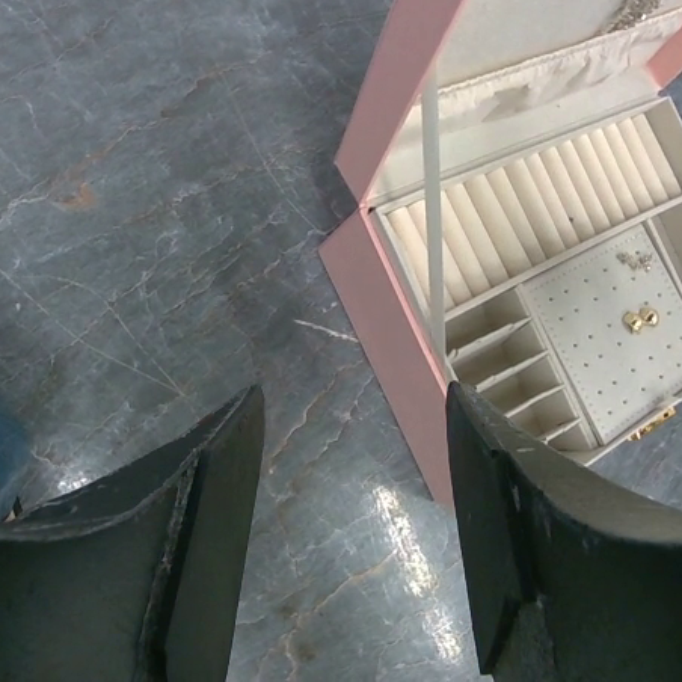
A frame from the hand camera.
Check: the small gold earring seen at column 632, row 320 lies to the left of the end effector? No
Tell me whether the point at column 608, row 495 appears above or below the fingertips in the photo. Below
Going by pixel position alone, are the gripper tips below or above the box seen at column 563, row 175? Below
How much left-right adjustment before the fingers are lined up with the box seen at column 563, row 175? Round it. Right: 12 centimetres
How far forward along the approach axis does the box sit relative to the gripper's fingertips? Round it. Around 21 centimetres
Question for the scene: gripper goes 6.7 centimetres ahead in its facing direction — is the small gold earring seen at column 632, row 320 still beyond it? Yes
